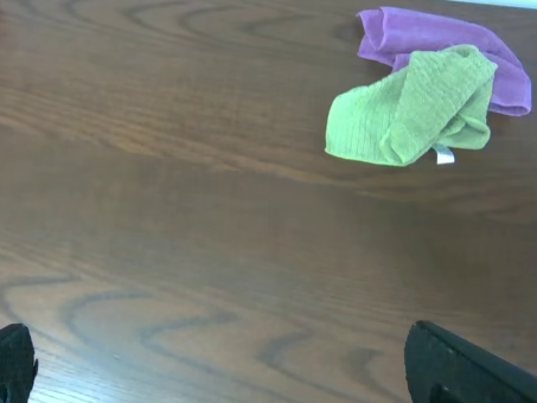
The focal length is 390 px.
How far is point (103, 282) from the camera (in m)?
0.46
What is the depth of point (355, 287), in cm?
43.7
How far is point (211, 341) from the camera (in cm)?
42.9
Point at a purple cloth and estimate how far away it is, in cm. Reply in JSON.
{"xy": [402, 31], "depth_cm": 50.0}
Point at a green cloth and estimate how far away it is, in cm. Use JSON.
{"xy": [410, 113], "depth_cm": 45.9}
